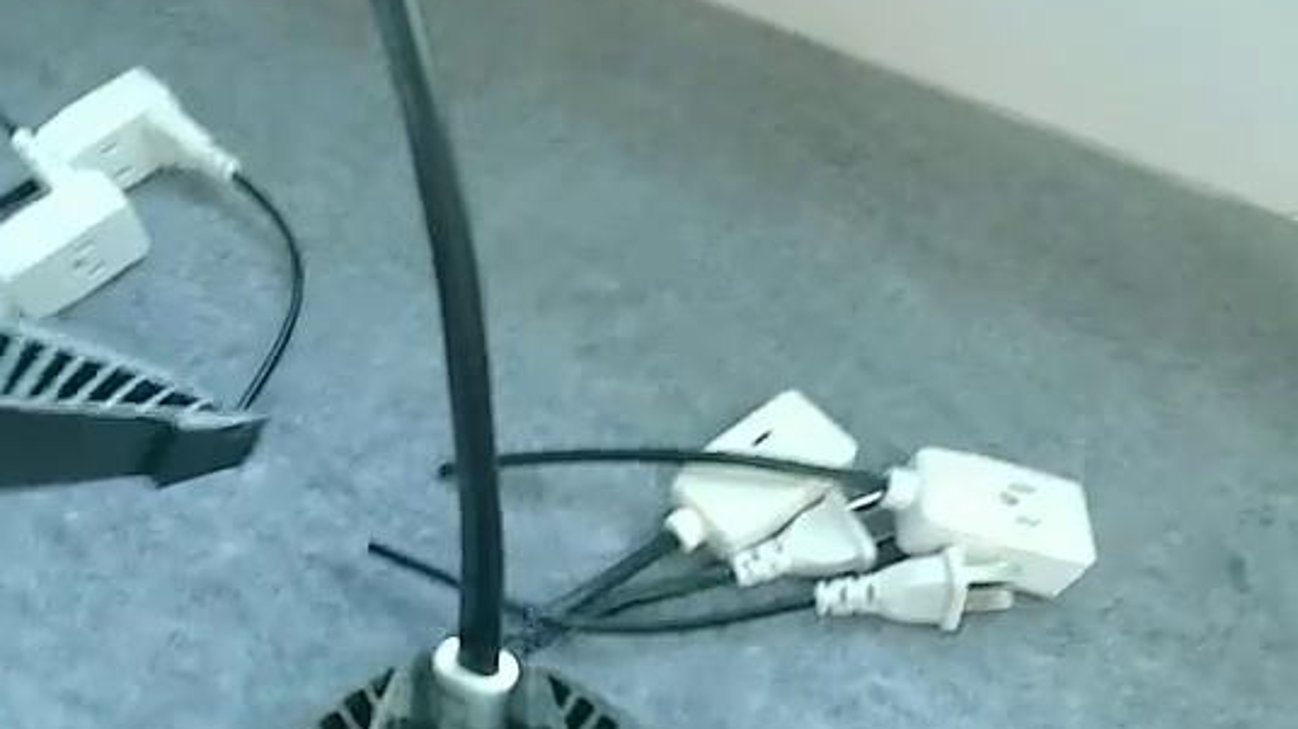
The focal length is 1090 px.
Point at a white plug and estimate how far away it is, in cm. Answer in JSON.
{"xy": [1011, 514], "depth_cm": 29.5}
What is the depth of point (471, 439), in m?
0.106
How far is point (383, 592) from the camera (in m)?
0.305
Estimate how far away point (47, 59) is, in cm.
44.1
